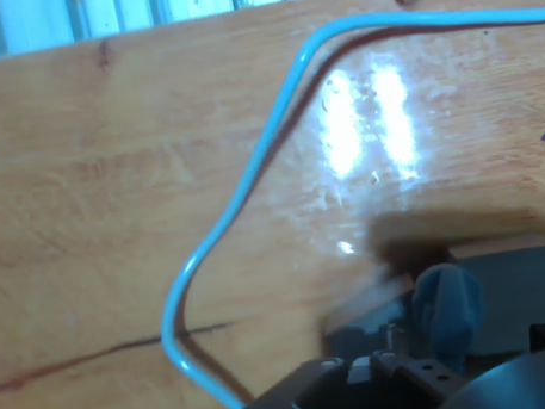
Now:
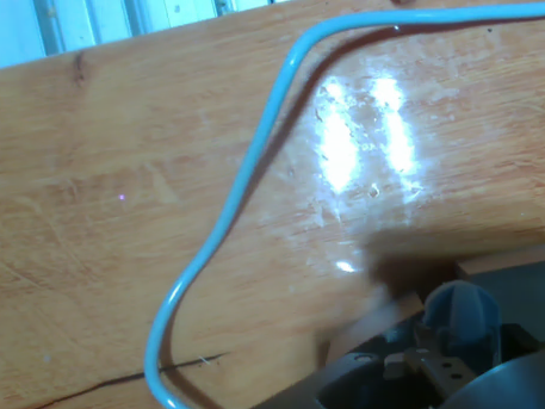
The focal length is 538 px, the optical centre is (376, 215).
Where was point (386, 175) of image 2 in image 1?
[386, 165]
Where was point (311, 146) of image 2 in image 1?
[317, 134]
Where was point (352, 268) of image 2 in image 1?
[351, 249]
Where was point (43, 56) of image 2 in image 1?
[71, 41]
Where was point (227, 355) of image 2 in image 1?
[235, 324]
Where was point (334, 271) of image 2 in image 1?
[335, 251]
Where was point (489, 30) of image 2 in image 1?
[485, 32]
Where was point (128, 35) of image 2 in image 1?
[150, 24]
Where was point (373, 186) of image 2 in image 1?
[373, 174]
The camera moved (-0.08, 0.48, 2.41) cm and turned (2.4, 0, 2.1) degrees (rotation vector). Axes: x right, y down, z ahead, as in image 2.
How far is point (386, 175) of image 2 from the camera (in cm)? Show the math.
Same point in image 1: (386, 165)
Lens distortion: small
Without the rotation = (386, 165) rotated by (-2.4, 0, -2.1) degrees = (385, 187)
Shift in y = 187 − 175 = 12 px
Pixels from centre = 187 − 215 = -28 px
Depth = (focal length × move down − pixels from centre × move ahead) ÷ shift = (538 × 0.48 − (-28) × 2.41) ÷ 12 = (258.24 − (-67.48)) ÷ 12 = 325.72 ÷ 12 = 27.1 cm
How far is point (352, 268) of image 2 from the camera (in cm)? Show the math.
Same point in image 1: (351, 249)
Lens distortion: small
Without the rotation = (351, 249) rotated by (-2.4, 0, -2.1) degrees = (353, 273)
Shift in y = 273 − 268 = 5 px, too small to triangulate
Estimated depth ≈ 27.6 cm
